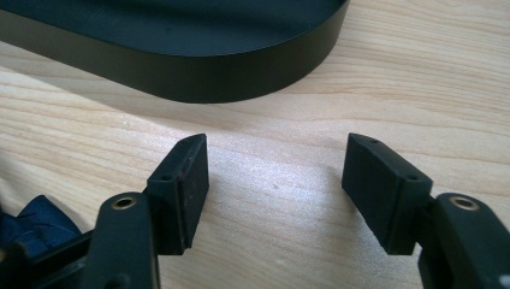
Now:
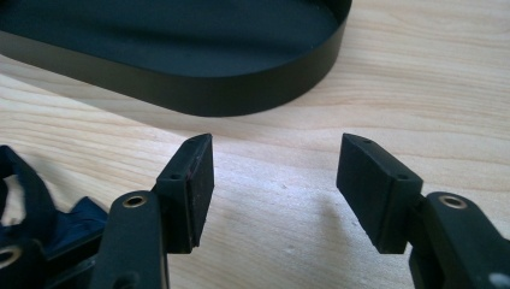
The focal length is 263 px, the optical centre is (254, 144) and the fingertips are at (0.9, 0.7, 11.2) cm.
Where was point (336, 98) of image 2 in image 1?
[335, 85]
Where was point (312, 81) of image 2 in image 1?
[310, 65]
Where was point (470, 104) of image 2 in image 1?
[480, 97]
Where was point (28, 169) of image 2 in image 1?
out of view
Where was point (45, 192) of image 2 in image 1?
out of view
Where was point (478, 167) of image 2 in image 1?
[487, 169]
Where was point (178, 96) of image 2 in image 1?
[154, 78]
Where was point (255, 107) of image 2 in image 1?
[245, 93]
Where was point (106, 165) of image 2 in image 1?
[68, 157]
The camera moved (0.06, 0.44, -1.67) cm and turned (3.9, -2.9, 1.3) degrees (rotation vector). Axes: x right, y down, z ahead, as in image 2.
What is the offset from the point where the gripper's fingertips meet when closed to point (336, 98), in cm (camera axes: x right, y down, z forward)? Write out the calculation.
In image 1: (335, 85)
Lens distortion: small
Corrected for the turn = (335, 85) rotated by (-3.9, 2.9, -1.3) degrees = (347, 101)
Shift in x = 347 − 336 = 11 px
Pixels from centre = 347 − 254 = 93 px
Depth = (focal length × move right − pixels from centre × move ahead) / shift = (263 × 0.06 − 93 × (-1.67)) / 11 = (15.78 − (-155.31)) / 11 = 171.09 / 11 = 15.6 cm
Right of the camera = (x − centre x) × depth / focal length = (336 − 254) × 15.6 / 263 = 4.9 cm
Down from the camera = (y − centre y) × depth / focal length = (98 − 144) × 15.6 / 263 = -2.7 cm
From the fingertips = (right, down, depth) − fingertips = (4.9, -2.7, 15.6) − (0.9, 0.7, 11.2) = (4.0, -3.4, 4.4) cm
Between the fingers? no
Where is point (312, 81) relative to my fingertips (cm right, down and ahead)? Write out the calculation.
In image 1: (310, 65)
Lens distortion: small
Corrected for the turn = (310, 65) rotated by (-3.9, 2.9, -1.3) degrees = (321, 82)
Shift in x = 321 − 312 = 9 px, too small to triangulate
Depth ≈ 14.7 cm
Right of the camera = (x − centre x) × depth / focal length = (312 − 254) × 14.7 / 263 = 3.2 cm
Down from the camera = (y − centre y) × depth / focal length = (81 − 144) × 14.7 / 263 = -3.5 cm
From the fingertips = (right, down, depth) − fingertips = (3.2, -3.5, 14.7) − (0.9, 0.7, 11.2) = (2.3, -4.2, 3.5) cm
Between the fingers? no
